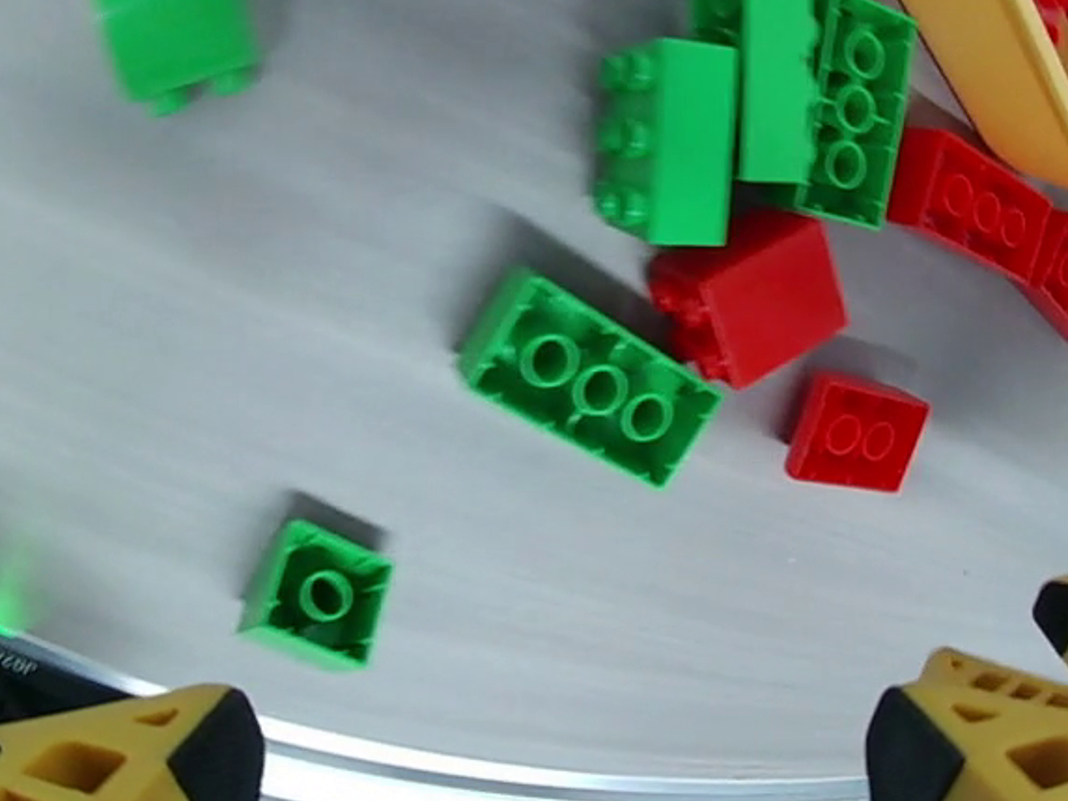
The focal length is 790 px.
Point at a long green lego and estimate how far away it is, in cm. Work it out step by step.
Position in the image: (544, 357)
Edges: (482, 318), (691, 444)
Apparent span = √((691 − 482)² + (444 − 318)²) = 244 px
Physical span ≈ 6.6 cm
Depth = focal length × physical span ÷ apparent span = 790 × 6.6 ÷ 244 = 21.4 cm
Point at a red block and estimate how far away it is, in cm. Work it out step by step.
Position in the image: (757, 301)
Edges: (728, 242), (783, 363)
Apparent span = √((783 − 728)² + (363 − 242)²) = 133 px
Physical span ≈ 3.5 cm
Depth = focal length × physical span ÷ apparent span = 790 × 3.5 ÷ 133 = 20.8 cm
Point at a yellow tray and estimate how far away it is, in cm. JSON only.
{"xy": [964, 2], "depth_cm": 17.6}
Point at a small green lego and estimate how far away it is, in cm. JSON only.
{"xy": [170, 10], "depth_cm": 13.8}
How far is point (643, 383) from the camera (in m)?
0.21
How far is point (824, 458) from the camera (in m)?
0.23
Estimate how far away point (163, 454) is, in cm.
19.1
